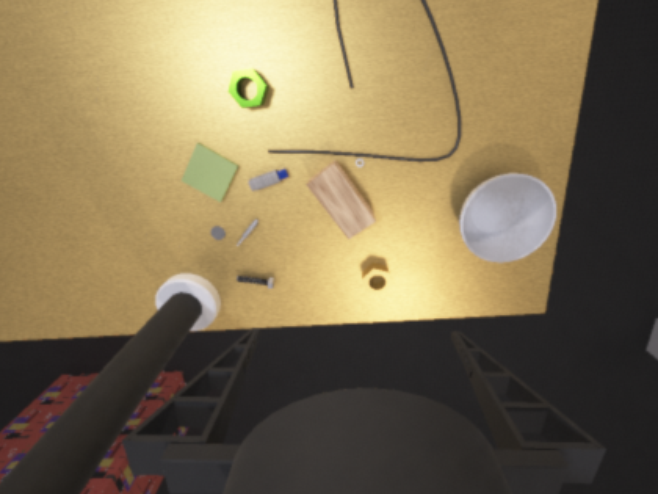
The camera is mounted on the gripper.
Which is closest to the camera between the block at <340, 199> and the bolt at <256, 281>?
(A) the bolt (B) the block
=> (B) the block
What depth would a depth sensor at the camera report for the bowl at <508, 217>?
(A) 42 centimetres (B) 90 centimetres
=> (A) 42 centimetres
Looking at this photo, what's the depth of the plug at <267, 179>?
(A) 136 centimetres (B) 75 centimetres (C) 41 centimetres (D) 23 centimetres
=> (C) 41 centimetres
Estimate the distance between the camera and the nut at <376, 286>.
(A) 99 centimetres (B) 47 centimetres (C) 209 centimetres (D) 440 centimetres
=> (B) 47 centimetres
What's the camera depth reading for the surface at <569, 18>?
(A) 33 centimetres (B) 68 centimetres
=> (A) 33 centimetres
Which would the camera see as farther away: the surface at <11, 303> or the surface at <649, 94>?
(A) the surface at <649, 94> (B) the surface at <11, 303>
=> (A) the surface at <649, 94>
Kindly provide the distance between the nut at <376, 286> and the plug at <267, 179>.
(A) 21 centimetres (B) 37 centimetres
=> (A) 21 centimetres
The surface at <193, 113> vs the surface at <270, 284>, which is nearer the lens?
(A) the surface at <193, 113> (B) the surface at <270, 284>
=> (A) the surface at <193, 113>
